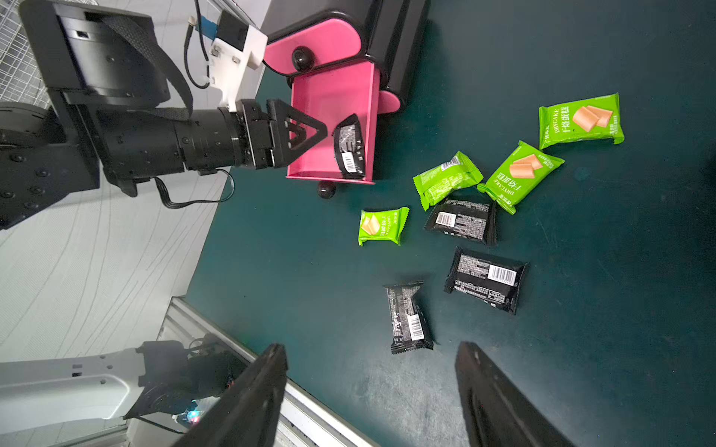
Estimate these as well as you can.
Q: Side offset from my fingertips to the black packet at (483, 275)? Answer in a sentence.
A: The left/right gap between the gripper fingers and the black packet at (483, 275) measures 5.3 in right.
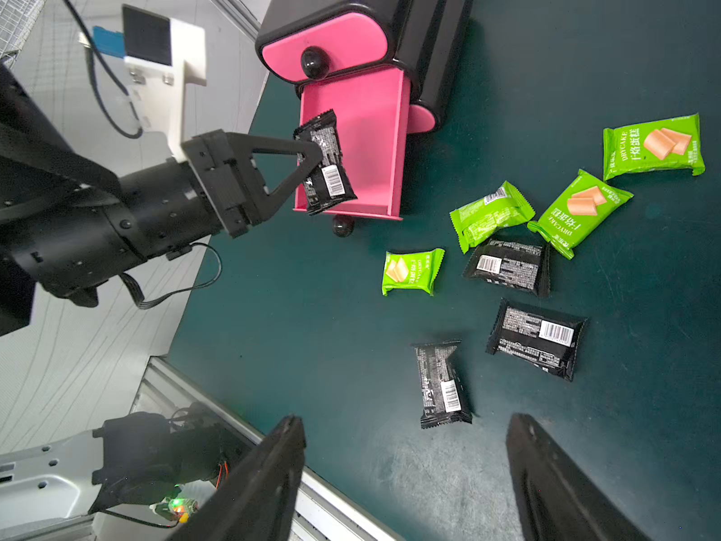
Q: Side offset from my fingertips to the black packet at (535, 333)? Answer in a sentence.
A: The left/right gap between the gripper fingers and the black packet at (535, 333) measures 5.1 in right.
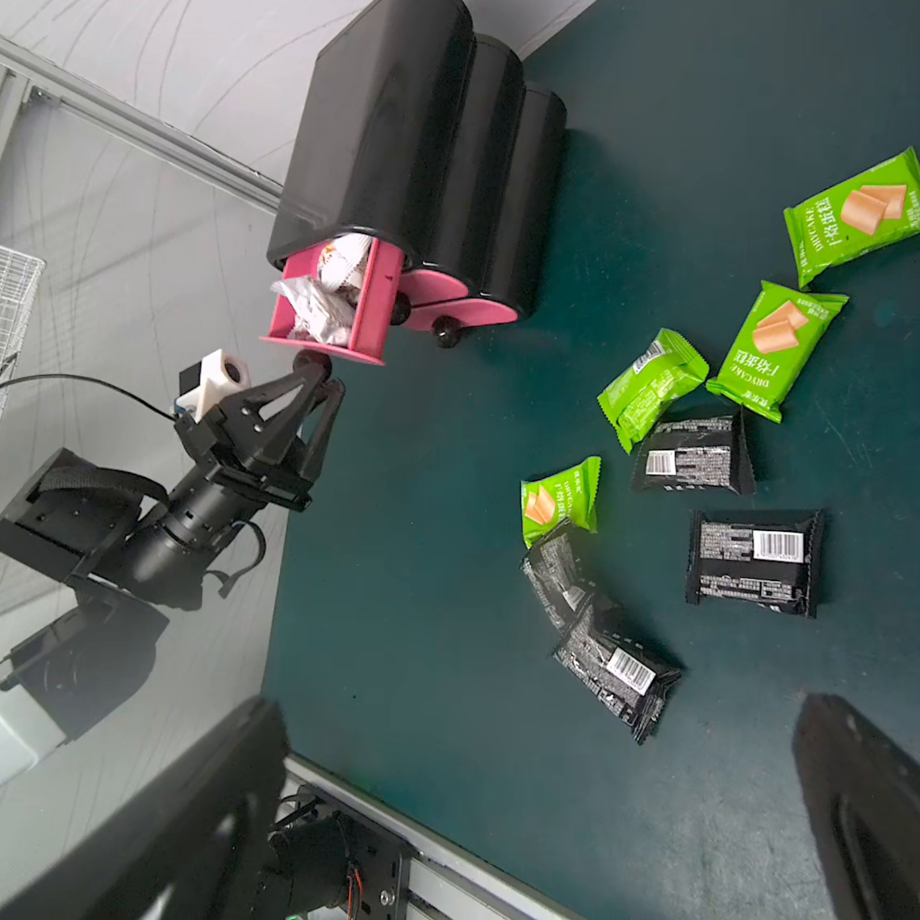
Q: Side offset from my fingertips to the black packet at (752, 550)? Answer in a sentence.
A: The left/right gap between the gripper fingers and the black packet at (752, 550) measures 5.0 in right.
